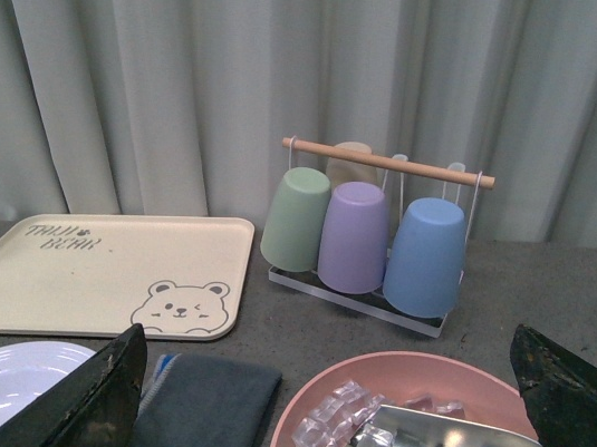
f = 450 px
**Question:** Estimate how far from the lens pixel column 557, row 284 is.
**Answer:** 60.1 cm.

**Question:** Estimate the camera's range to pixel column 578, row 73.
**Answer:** 58.7 cm.

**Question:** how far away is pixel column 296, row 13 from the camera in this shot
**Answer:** 56.4 cm.

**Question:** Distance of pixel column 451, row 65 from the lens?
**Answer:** 61.0 cm.

